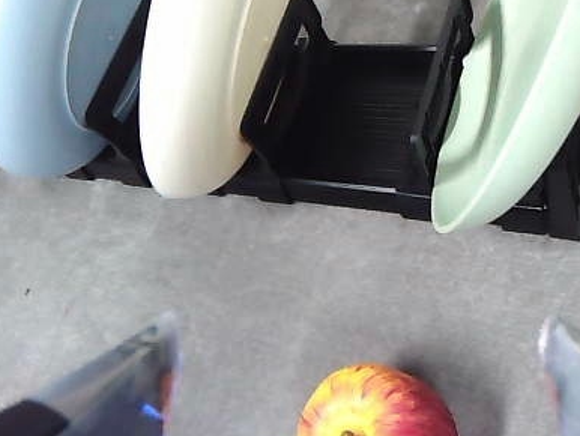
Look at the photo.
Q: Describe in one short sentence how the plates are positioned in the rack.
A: The plates are standing on edge in the rack's slots.
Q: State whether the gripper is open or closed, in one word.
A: Open
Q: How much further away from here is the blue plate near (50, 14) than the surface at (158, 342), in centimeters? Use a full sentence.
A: Relative to the camera, the blue plate near (50, 14) is deeper than the surface at (158, 342) by 25 centimetres.
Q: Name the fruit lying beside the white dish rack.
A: The rack is black; the fruit is an apple.
